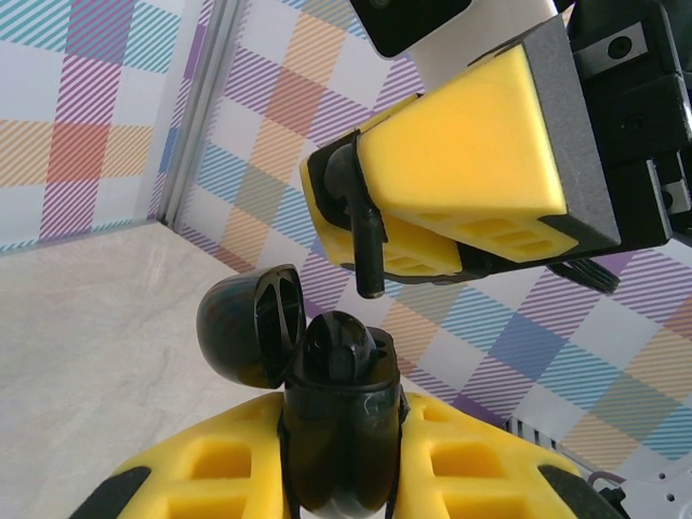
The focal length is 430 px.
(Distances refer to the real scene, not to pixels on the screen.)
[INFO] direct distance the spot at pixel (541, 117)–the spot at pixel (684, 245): 0.654 m
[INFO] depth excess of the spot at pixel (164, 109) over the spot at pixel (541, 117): 0.634 m
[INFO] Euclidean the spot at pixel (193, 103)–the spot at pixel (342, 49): 0.282 m
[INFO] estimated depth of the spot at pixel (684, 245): 0.572 m
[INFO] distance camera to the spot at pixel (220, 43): 0.712 m
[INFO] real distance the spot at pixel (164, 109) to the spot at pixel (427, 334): 0.589 m
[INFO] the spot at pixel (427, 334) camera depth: 0.732 m
